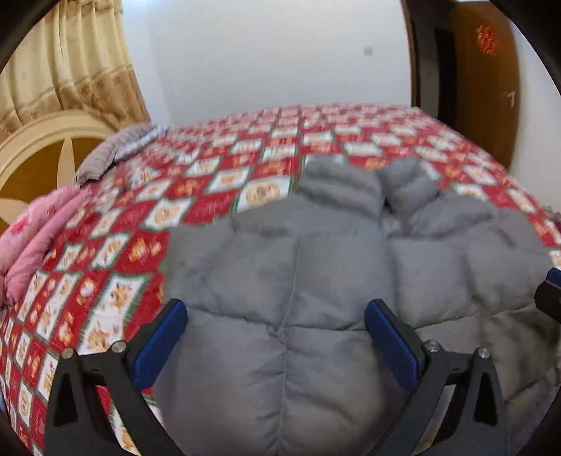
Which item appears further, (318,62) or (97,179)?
(318,62)

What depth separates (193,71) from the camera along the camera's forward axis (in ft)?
4.979

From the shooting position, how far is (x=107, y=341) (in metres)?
0.184

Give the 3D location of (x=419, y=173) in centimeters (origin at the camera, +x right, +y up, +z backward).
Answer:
(20.6, 9.3, -24.3)

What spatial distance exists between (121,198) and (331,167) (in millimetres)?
517

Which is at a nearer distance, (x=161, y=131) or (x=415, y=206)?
(x=415, y=206)

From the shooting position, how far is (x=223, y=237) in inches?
8.39

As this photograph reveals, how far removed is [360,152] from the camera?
419mm

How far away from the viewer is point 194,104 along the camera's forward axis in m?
1.766

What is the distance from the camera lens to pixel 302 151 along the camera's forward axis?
1.490 ft

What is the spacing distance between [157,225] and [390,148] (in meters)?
0.528

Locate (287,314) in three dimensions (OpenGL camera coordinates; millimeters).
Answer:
(10, -54, -148)

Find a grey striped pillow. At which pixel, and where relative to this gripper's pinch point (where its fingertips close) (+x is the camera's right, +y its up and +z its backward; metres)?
(112, 154), offset (-0.866, 0.487, -0.718)

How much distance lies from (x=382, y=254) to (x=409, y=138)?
527 millimetres

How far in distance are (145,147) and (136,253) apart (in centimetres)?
101.2

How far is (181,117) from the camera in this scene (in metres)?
1.862

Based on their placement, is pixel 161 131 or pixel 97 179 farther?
pixel 161 131

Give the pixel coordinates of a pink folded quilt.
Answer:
(28, 235)

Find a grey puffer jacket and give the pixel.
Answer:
(316, 267)

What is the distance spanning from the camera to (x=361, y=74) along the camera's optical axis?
1.420 metres
